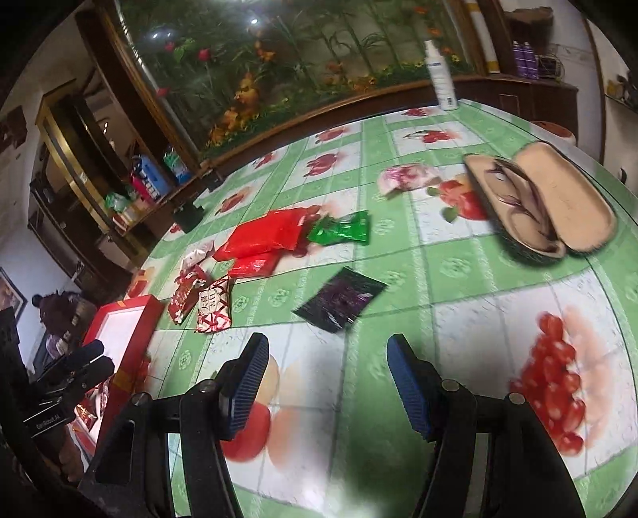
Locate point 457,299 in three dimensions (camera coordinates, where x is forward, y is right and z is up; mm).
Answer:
(149, 90, -17)

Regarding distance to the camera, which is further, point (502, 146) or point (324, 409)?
point (502, 146)

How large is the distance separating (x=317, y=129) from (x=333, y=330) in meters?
1.235

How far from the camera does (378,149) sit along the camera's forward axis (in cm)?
36.6

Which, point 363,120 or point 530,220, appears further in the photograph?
point 363,120

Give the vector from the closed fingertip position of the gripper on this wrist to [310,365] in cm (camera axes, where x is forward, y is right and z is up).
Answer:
(3.3, -1.1, -2.7)

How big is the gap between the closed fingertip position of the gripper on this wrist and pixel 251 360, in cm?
4.8

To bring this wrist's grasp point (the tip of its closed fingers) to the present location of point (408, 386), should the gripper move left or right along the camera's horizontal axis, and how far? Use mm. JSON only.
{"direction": "right", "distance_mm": 31}

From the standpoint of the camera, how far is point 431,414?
0.063 m

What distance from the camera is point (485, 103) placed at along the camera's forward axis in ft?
2.720

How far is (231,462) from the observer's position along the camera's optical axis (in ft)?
0.420

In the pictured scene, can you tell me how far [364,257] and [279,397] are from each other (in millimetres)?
134

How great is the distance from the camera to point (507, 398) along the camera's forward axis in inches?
2.39

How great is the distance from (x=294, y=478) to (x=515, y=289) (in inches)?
7.43

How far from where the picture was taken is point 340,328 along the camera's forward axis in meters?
0.173

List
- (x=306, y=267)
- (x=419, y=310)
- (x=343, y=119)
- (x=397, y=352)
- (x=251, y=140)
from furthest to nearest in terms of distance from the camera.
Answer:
(x=251, y=140), (x=343, y=119), (x=306, y=267), (x=419, y=310), (x=397, y=352)

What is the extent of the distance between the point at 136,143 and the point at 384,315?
7.504ft

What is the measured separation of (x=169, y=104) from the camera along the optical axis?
104.1 cm

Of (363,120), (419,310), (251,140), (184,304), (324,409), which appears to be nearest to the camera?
(324,409)

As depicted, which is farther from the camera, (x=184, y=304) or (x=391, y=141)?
(x=391, y=141)

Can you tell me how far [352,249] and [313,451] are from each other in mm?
170

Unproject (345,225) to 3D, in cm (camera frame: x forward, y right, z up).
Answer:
(22.8, 1.9, 4.6)

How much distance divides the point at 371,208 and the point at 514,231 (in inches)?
6.02

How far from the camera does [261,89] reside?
39.94 inches

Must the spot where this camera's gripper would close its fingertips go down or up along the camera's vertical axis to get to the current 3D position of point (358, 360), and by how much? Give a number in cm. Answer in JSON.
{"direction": "down", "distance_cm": 2.0}

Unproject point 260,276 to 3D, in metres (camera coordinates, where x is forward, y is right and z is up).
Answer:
(0.257, -0.069, -0.002)

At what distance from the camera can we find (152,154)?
4.008 ft
